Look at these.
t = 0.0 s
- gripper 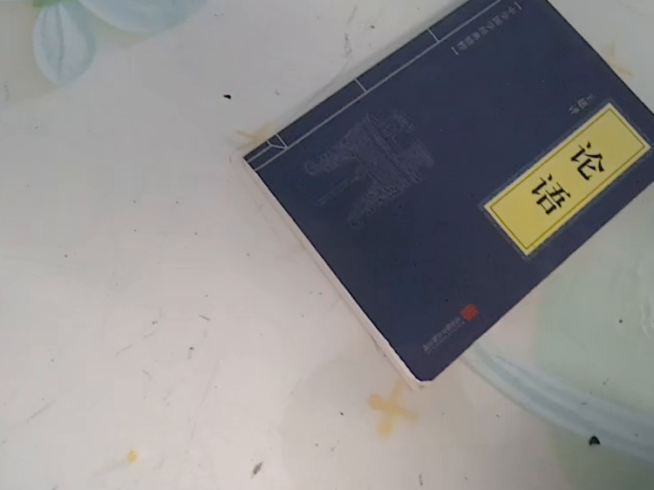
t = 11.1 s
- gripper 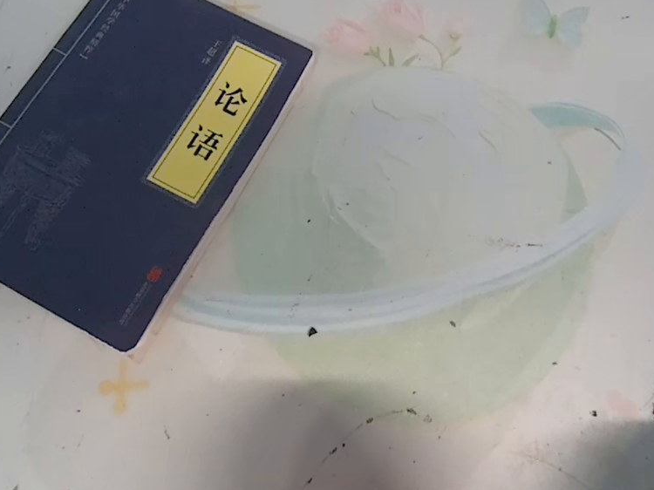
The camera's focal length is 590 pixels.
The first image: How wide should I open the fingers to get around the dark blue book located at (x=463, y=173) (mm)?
Roughly 129 millimetres
